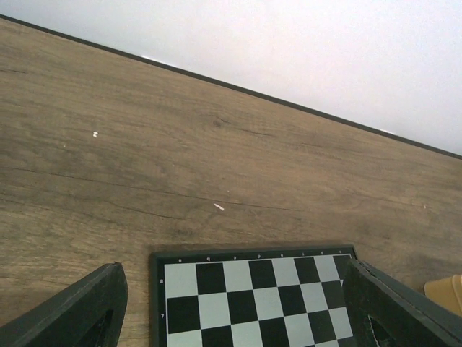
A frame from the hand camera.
- With 29 centimetres more along my pointing direction, would I still be short of the board at (236, 298)?
- Nope
- Could you tell me the side and height adjustment to line the gripper up with the board at (236, 298), in centimeters? Round it. Don't use digits.
- Right zero centimetres, down seventeen centimetres
